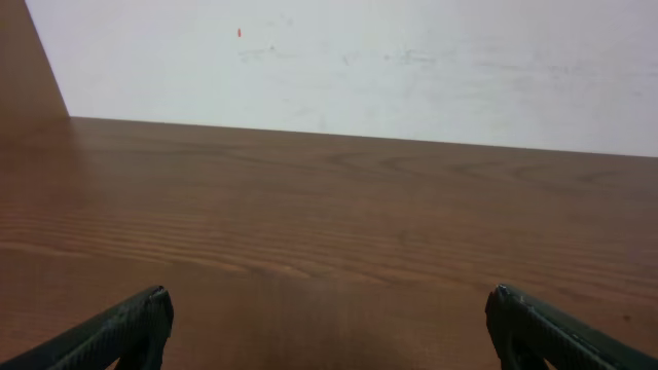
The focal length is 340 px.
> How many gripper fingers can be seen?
There are two gripper fingers in view.
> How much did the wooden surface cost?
The photo can't show what the wooden surface cost, so I can't tell.
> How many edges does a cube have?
Twelve edges
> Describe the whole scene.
A bare brown surface with a wood grain pattern fills most of the view, with a pale, scuffed upright surface behind it. Two dark gripper fingers reach in from the bottom corners, and nothing is held between them.
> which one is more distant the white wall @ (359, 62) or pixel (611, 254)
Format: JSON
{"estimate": "white wall @ (359, 62)"}
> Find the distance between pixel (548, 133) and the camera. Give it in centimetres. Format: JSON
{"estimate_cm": 57.9}
